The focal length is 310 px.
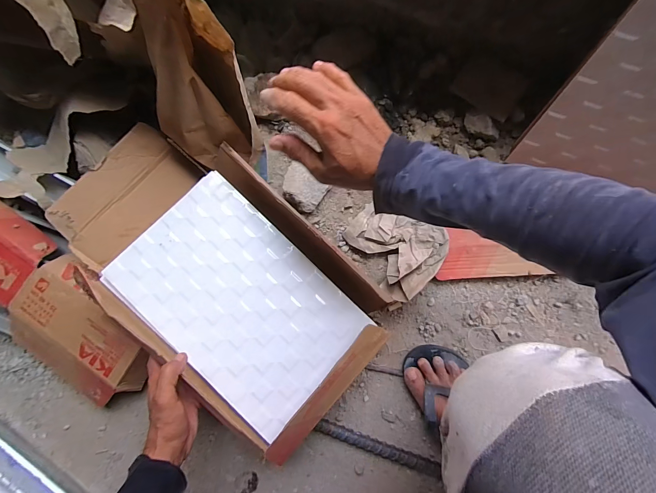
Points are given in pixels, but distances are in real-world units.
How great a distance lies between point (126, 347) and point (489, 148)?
766mm

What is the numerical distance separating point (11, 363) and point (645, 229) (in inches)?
41.05

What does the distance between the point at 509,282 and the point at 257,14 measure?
72.3 cm

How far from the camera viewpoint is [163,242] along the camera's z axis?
20.87 inches

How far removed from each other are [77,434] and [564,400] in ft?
2.745

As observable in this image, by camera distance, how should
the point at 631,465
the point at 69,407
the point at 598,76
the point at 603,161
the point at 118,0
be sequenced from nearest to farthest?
1. the point at 631,465
2. the point at 118,0
3. the point at 598,76
4. the point at 603,161
5. the point at 69,407

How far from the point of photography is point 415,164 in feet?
0.987

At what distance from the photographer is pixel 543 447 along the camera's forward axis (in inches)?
5.65

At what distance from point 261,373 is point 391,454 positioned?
0.272 m

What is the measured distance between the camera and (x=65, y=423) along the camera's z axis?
62.8 cm

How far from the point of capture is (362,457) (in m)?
0.558

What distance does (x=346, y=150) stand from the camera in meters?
0.299

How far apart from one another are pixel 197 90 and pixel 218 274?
0.292 metres

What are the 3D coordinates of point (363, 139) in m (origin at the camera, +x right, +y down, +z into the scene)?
(0.034, -0.104, 0.302)

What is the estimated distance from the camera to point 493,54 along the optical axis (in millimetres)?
567

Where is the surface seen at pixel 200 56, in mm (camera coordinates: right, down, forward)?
(-203, -303, 495)

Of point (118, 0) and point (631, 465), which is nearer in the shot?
point (631, 465)

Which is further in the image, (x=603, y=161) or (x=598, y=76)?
(x=603, y=161)

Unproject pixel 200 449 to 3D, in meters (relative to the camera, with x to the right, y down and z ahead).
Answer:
(-0.243, 0.388, 0.593)

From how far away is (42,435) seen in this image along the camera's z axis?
2.093 feet

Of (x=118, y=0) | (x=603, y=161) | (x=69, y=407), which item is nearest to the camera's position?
(x=118, y=0)

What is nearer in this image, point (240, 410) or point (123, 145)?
point (240, 410)

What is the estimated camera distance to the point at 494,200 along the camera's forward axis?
0.904ft
